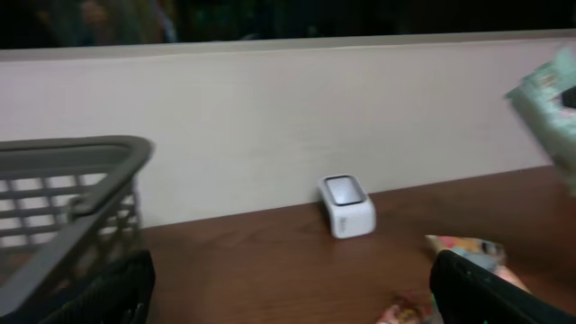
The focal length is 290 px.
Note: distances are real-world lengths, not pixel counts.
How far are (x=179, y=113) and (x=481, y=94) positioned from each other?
724mm

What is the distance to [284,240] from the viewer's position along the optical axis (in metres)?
0.59

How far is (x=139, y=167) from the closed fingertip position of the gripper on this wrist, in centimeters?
22.4

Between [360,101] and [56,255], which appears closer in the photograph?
[56,255]

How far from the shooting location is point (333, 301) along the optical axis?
1.465 feet

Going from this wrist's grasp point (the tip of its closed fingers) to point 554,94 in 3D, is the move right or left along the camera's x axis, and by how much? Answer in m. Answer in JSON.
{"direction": "right", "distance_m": 0.244}

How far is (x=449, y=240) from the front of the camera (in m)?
0.48

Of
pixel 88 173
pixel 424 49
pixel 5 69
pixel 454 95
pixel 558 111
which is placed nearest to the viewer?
pixel 558 111

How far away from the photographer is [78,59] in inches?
20.68

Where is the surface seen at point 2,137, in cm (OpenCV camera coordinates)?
(-53.3, -4.7, 53.6)

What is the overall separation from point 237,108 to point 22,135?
40.1 centimetres

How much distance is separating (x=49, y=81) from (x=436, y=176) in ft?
2.94

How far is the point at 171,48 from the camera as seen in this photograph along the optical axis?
57.0 centimetres

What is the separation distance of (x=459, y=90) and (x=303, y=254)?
548mm

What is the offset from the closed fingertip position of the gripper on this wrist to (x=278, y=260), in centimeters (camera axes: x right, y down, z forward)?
(-2.0, 14.7, 44.3)

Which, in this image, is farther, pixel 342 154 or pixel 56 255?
pixel 342 154

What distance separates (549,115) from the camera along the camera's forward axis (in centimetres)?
26.8

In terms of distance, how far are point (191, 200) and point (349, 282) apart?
0.38 m

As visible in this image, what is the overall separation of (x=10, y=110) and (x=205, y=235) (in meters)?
0.42

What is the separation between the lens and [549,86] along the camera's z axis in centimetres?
26.9

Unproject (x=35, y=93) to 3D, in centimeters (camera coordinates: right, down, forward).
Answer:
(-46.2, -12.6, 52.5)

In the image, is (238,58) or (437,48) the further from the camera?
(437,48)

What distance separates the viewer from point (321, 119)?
65.9 cm

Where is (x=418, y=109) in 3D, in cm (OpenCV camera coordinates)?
(31.2, -12.9, 70.4)

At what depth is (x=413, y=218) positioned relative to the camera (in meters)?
0.65

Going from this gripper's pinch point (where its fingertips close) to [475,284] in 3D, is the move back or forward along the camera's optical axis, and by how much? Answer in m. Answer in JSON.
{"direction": "back", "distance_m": 0.022}

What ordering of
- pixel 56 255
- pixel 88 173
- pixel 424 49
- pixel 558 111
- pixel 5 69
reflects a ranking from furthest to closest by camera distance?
pixel 424 49 > pixel 5 69 > pixel 88 173 > pixel 558 111 > pixel 56 255
